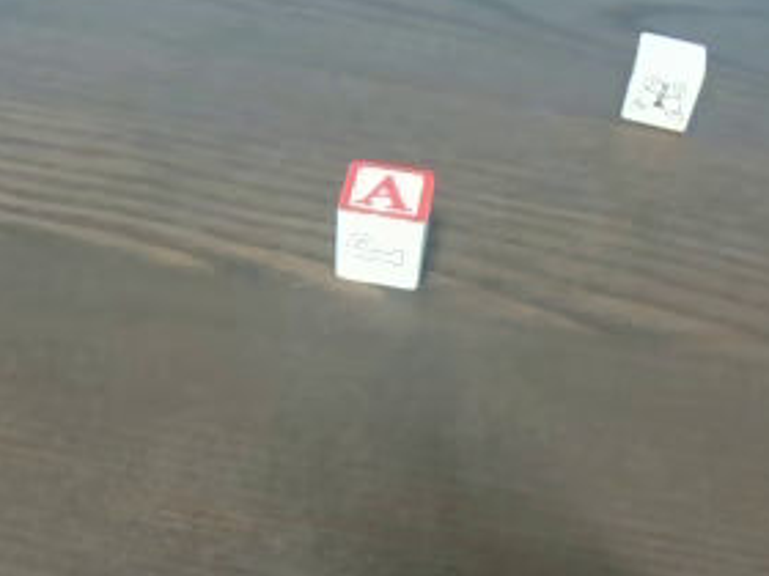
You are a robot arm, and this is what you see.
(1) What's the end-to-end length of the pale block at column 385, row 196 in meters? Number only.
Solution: 0.041
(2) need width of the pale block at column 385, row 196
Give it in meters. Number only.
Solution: 0.029
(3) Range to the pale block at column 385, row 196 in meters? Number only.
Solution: 0.299
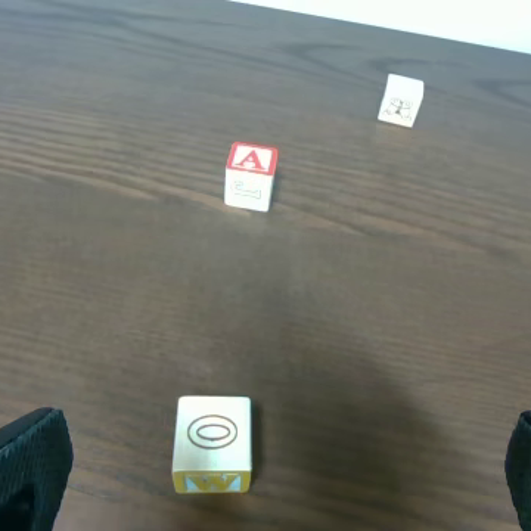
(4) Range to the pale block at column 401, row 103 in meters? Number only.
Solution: 0.396
